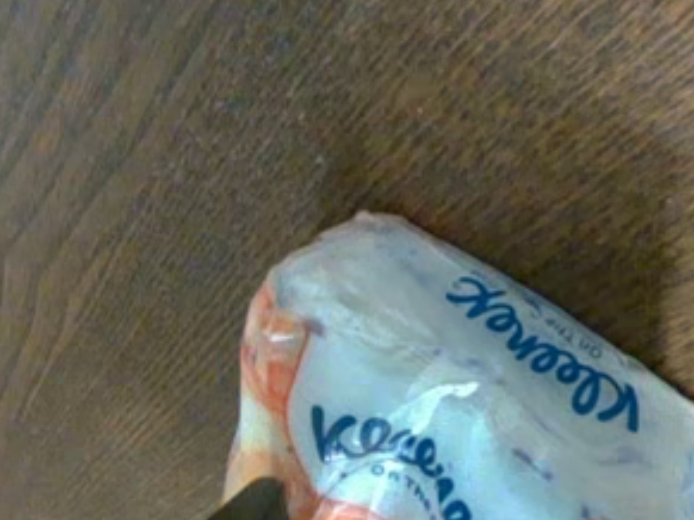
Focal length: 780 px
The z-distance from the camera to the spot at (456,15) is 7.9cm.
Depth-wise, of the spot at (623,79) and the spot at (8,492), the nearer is the spot at (623,79).
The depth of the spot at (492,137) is 8.4cm.
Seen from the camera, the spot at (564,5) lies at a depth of 7.2cm.
